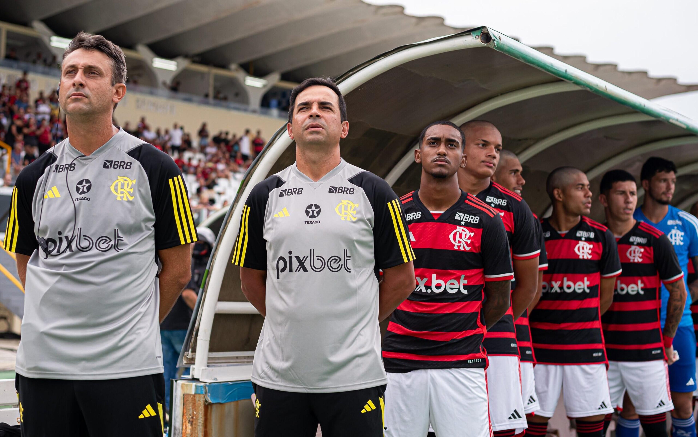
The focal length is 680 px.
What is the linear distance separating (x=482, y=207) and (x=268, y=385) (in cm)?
190

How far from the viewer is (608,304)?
20.4 feet

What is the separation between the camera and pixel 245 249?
11.8 ft

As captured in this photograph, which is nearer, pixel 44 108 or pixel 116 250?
pixel 116 250

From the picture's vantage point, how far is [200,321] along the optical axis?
461 cm

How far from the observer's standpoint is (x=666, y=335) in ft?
22.0

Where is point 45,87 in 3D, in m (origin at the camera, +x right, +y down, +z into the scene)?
(-12.45, -5.38, 28.05)

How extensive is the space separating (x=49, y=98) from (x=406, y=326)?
1035 inches

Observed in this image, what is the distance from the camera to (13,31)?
30047mm

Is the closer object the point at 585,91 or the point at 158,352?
the point at 158,352

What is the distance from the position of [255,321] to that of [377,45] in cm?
3045

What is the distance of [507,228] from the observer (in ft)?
16.1

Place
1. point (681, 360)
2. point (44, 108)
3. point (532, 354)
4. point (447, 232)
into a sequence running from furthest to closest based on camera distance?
point (44, 108) > point (681, 360) > point (532, 354) > point (447, 232)

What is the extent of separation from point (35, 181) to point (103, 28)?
100 feet

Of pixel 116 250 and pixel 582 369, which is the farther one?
pixel 582 369

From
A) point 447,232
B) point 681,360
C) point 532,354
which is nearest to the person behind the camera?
point 447,232

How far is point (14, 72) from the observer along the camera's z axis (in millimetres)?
27156

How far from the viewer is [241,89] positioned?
36.8 m

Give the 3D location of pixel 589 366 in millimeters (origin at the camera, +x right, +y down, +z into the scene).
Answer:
(2045, 1255, 5820)

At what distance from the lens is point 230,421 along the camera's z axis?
448cm

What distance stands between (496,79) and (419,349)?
234 cm

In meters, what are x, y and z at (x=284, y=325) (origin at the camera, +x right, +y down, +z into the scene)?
(-0.31, 0.51, 3.27)

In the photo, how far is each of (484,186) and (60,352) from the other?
323 cm
